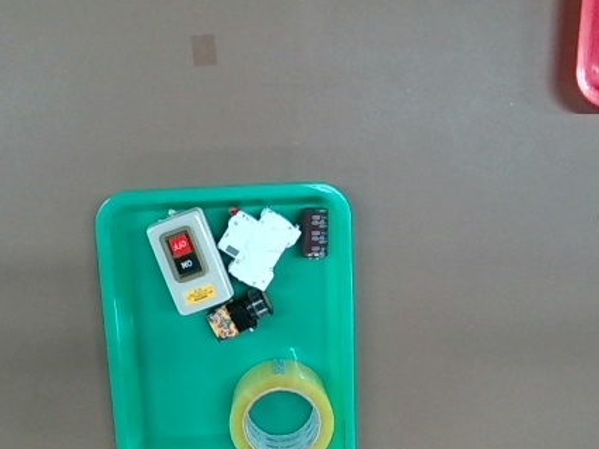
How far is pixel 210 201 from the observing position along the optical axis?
0.56 metres

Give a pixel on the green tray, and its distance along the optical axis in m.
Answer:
(127, 339), 0.573 m

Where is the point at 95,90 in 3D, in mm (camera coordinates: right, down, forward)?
(-210, -137, 554)

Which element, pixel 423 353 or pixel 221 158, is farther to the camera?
pixel 423 353

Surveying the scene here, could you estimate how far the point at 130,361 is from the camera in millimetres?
579

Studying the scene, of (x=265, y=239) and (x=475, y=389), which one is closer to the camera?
(x=265, y=239)

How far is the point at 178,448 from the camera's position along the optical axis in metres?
0.61

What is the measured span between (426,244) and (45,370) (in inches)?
17.52

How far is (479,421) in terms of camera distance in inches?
25.01

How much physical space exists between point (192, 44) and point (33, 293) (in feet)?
1.03

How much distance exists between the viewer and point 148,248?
57.5 centimetres

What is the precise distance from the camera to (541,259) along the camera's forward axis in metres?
0.62

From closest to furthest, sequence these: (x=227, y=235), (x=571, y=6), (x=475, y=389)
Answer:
(x=227, y=235), (x=571, y=6), (x=475, y=389)

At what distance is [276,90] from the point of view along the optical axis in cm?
57.1

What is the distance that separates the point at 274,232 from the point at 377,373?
0.20 m

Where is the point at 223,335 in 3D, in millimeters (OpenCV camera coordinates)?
(-81, 118, 568)

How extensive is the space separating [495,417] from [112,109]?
1.798ft

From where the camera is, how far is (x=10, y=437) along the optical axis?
588 millimetres
